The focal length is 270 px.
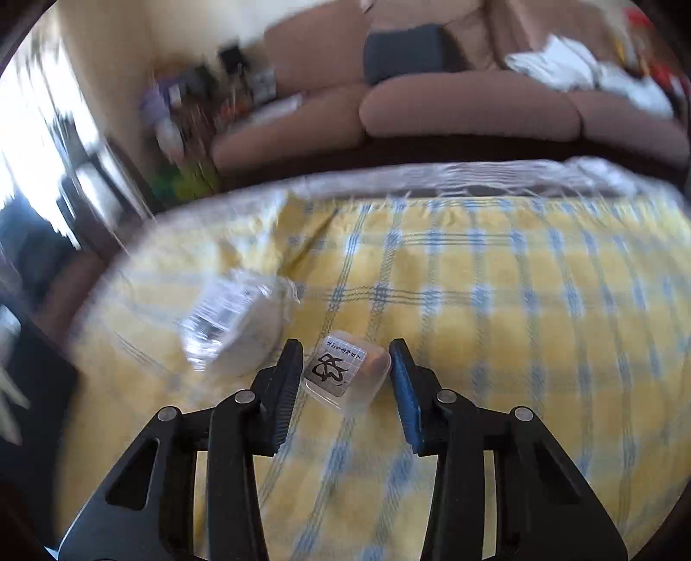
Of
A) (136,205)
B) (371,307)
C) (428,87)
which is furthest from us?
(136,205)

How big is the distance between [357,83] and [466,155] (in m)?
0.615

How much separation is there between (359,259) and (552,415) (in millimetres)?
150

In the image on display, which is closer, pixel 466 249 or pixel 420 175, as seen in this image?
pixel 466 249

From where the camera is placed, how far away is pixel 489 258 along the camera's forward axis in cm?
14.8

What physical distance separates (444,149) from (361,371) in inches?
27.83

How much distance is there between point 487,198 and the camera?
18.5 centimetres

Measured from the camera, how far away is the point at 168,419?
0.197 feet

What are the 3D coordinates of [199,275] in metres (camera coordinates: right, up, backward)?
(-0.139, 0.003, -0.230)

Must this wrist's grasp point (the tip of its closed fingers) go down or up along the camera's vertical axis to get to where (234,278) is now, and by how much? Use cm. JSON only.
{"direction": "up", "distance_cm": 3.6}

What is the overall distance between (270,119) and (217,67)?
101.1cm

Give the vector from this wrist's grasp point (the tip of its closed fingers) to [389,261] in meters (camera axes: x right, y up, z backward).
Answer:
(0.029, 0.047, -0.042)

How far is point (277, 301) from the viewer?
14.7 centimetres

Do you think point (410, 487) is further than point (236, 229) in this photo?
No

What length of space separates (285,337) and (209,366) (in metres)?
0.049

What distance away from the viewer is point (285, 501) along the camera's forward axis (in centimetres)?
8.8

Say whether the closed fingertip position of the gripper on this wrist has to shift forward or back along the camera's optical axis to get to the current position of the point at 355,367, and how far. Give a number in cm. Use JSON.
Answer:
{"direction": "back", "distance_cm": 2.5}

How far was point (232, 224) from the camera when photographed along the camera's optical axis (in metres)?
0.276

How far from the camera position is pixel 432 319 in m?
0.134

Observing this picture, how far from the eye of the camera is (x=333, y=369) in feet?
0.346

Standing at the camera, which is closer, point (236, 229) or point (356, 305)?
point (356, 305)

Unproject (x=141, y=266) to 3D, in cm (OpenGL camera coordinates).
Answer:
(-29.5, 1.6, -30.6)

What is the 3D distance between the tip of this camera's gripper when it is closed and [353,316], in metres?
0.026

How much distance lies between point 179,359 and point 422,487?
0.585 feet

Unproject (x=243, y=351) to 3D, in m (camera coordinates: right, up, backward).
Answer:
(-0.054, -0.039, -0.131)

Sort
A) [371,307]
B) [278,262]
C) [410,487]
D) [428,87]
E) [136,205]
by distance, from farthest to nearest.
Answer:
[136,205]
[428,87]
[278,262]
[371,307]
[410,487]

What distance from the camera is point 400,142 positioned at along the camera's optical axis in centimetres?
66.0
